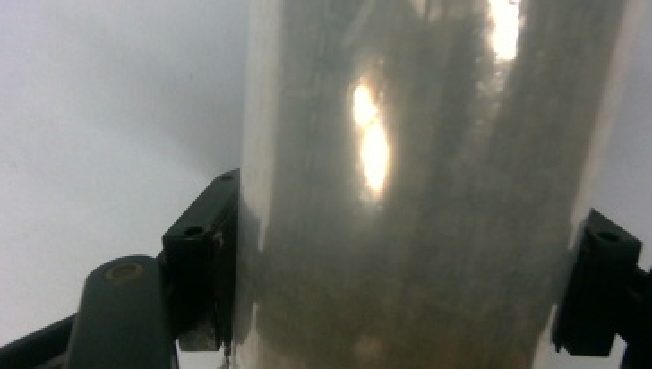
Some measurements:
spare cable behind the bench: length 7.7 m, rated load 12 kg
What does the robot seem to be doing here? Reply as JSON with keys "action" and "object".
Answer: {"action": "grasping or holding", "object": "shiny grey cylindrical item"}
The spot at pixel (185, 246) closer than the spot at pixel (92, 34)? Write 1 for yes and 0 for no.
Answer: 1
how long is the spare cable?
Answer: 7.7 m
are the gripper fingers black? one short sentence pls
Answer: Yes, the gripper fingers are black.
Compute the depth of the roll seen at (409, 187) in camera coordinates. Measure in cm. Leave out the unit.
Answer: 5.6
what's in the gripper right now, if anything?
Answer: a shiny, greyish cylinder-like object
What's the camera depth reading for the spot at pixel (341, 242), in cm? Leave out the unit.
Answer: 6.0
